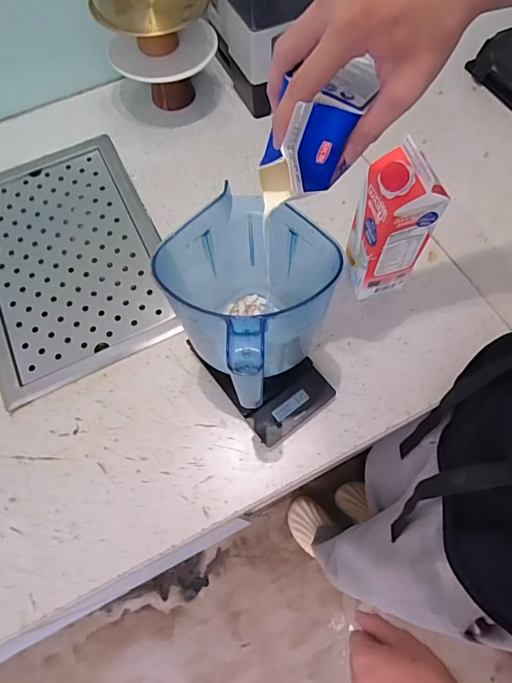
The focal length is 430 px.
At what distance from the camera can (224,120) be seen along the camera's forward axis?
793 millimetres

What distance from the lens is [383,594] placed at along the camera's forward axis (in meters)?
0.620

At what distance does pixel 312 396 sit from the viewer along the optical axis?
0.569 meters

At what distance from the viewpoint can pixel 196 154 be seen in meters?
0.762

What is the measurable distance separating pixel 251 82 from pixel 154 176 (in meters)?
0.227

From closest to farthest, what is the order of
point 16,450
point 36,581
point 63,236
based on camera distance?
point 36,581 < point 16,450 < point 63,236

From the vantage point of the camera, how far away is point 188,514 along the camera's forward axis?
0.530 meters

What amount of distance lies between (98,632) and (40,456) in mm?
829

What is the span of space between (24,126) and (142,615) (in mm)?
1180

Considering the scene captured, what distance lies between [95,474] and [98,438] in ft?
0.151

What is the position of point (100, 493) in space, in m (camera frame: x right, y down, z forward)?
(-0.198, 0.194, 0.543)

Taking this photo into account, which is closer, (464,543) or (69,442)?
(464,543)

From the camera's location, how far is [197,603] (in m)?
1.143

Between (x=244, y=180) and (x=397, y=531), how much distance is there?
0.602 meters

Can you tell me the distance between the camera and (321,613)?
1.131 metres

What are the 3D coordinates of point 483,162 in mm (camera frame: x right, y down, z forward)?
(386, -304, 723)

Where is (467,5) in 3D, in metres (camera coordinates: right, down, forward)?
(0.139, -0.221, 0.281)

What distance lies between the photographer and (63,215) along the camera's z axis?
2.351 ft

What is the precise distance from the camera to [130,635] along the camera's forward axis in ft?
3.639

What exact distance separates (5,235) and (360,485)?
3.406 feet

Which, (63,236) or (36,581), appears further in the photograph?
(63,236)

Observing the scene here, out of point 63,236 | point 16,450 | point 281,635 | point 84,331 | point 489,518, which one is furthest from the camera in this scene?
point 281,635

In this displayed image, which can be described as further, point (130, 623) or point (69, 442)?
point (130, 623)
